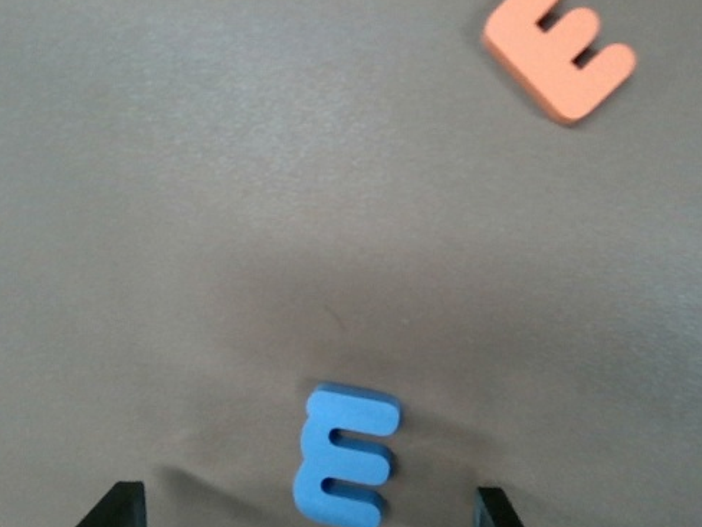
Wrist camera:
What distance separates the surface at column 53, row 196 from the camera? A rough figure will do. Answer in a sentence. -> From the viewpoint of this photo, the surface at column 53, row 196 is 0.15 m away.
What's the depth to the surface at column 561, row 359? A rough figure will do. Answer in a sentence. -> The distance between the camera and the surface at column 561, row 359 comes out to 0.14 m.
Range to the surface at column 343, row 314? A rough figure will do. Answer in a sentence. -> The surface at column 343, row 314 is at a depth of 0.15 m.
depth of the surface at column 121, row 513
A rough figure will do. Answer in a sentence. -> Looking through the camera, the surface at column 121, row 513 is about 0.13 m away.
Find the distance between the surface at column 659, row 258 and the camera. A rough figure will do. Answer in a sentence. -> The surface at column 659, row 258 appears at a camera distance of 0.14 m.
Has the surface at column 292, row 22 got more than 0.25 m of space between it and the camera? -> No.
